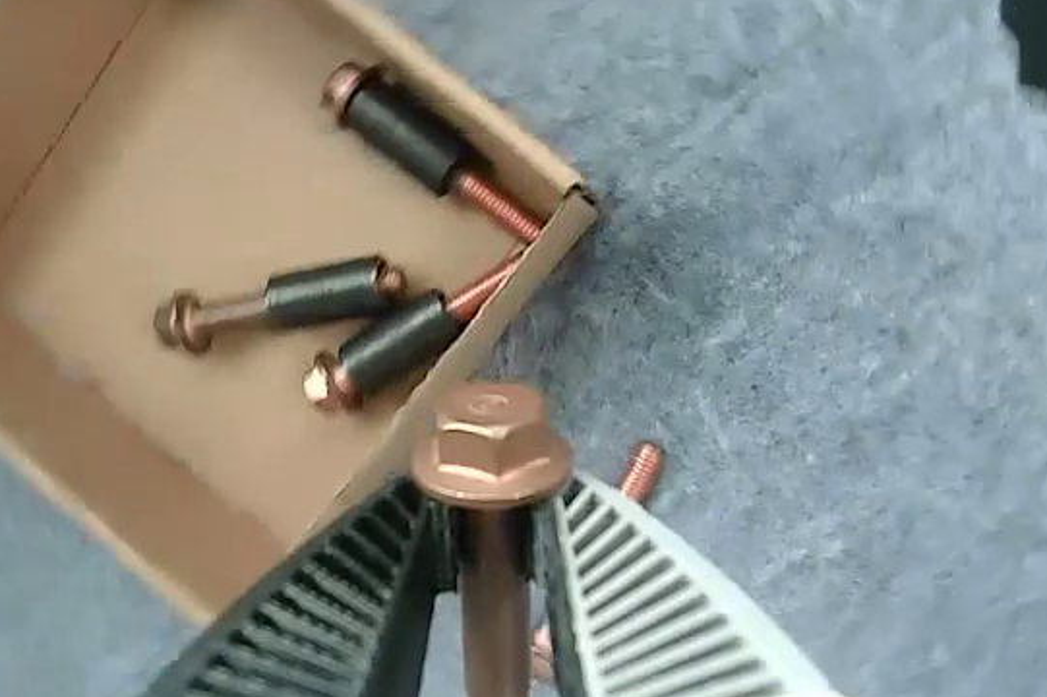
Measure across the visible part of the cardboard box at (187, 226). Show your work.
Real size ~ 15.1 cm
Edges: (7, 456), (363, 2)
Size in the image = sqrt((363 - 7)**2 + (456 - 2)**2) = 577 px
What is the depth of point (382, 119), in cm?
24.4
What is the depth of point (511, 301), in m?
0.228
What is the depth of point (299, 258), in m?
0.269
